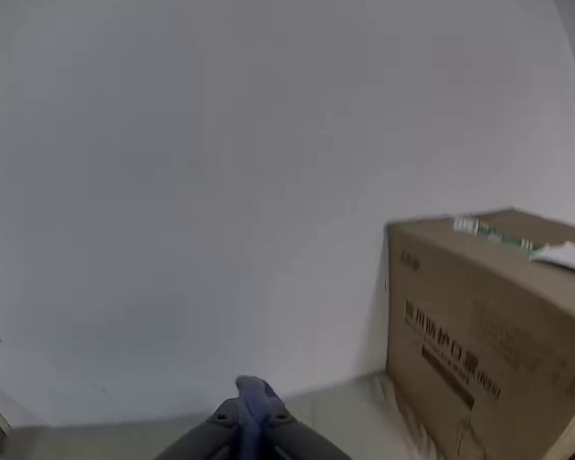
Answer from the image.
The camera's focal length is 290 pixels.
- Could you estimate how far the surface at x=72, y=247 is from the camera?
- Looks like 59.8 cm.
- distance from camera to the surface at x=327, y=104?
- It's roughly 66.7 cm from the lens.
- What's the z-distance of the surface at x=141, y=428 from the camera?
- The camera is 68.0 cm from the surface at x=141, y=428.
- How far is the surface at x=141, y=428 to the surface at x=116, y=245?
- Straight line: 59.2 cm.
